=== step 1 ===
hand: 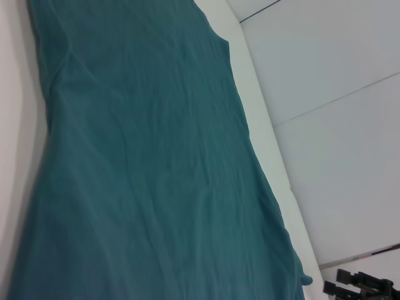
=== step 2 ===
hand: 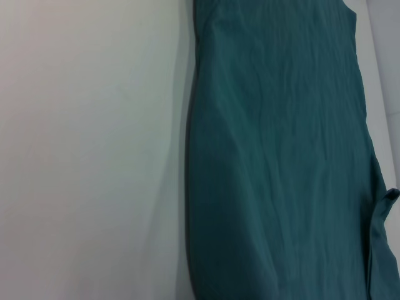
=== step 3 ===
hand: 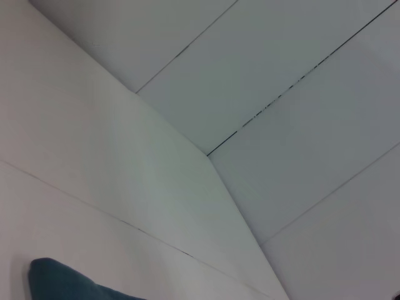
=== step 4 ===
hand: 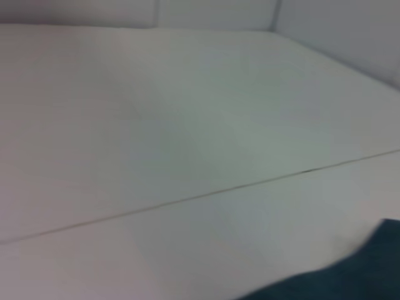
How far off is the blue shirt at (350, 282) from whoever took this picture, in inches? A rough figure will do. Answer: ~12 inches
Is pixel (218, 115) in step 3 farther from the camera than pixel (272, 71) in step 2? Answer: Yes
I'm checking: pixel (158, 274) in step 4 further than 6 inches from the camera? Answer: Yes
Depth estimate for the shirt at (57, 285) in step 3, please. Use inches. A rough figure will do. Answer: ~12 inches
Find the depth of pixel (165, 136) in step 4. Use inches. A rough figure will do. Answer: ~19 inches
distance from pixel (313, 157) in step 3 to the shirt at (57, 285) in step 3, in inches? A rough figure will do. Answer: ~36 inches
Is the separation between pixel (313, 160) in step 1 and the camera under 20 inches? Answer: No
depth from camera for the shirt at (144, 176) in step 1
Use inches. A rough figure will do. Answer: ~13 inches
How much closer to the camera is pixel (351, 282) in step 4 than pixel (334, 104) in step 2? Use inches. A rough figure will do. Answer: 8 inches
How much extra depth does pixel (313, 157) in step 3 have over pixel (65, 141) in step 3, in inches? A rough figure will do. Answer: ~22 inches
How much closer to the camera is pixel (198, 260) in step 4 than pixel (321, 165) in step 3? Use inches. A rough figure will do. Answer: 30 inches
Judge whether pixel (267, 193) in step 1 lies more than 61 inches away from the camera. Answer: No
